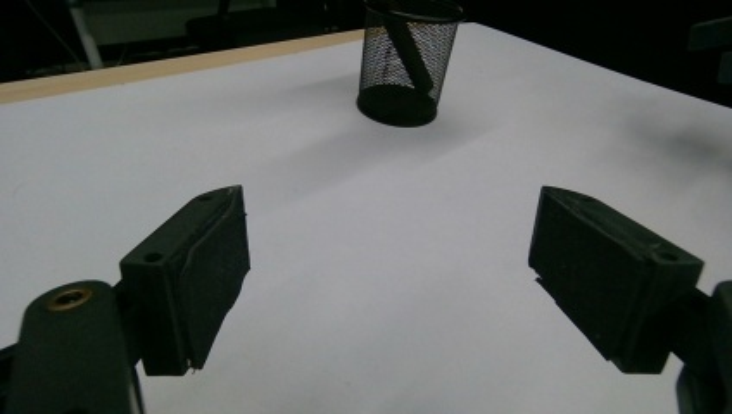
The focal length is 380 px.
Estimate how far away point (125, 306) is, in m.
0.070
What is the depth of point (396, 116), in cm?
35.4
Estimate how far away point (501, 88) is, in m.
0.461
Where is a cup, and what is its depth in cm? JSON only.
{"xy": [408, 59], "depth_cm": 31.9}
